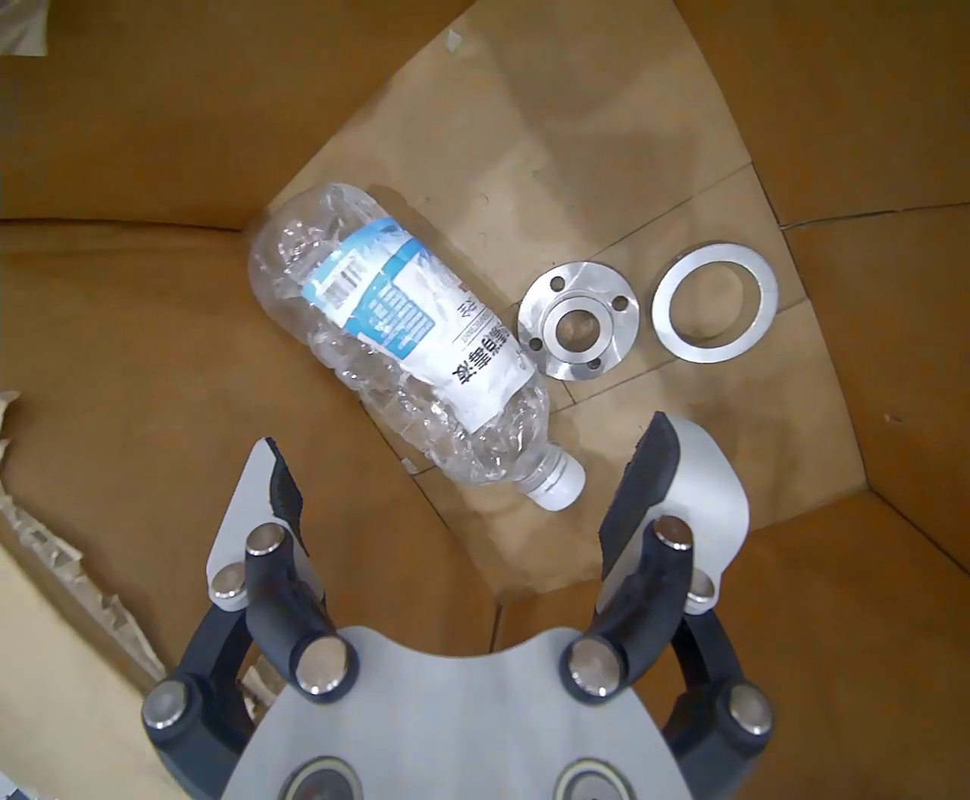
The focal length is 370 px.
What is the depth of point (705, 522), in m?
0.080
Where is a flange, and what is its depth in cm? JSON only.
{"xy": [591, 292], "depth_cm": 17.5}
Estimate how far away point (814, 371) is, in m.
0.164
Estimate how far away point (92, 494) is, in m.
0.106
